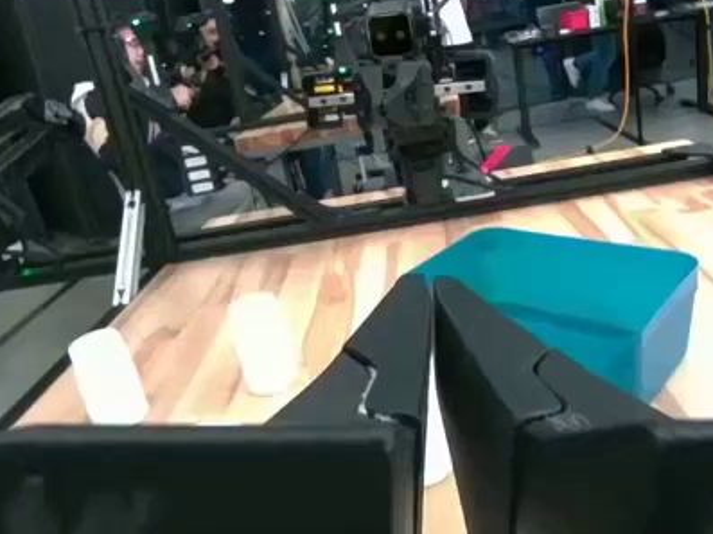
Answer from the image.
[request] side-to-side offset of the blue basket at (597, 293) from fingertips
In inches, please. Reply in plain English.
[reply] The side-to-side move that centers the gripper on the blue basket is 6.1 in to the right.
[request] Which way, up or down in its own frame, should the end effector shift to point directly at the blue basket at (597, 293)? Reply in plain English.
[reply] For pointing at the blue basket at (597, 293), the required vertical shift in gripper coordinates is down.
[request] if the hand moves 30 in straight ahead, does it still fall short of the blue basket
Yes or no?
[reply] no
